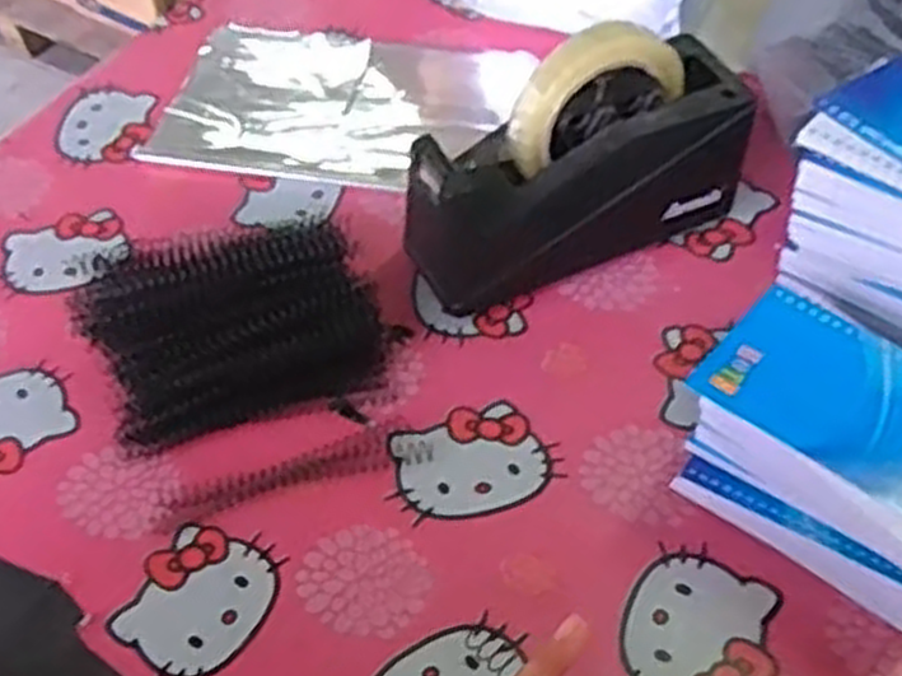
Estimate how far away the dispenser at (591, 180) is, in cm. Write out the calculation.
Endpoints: (404, 242), (755, 107)
Real size ~ 22.2 cm
Size in pixels = sqrt((755 - 404)**2 + (242 - 107)**2) = 376 px
Focal length ~ 1020 px
Distance from the camera = focal length * real size / size in pixels = 1020 * 22.2 / 376 = 60.2 cm
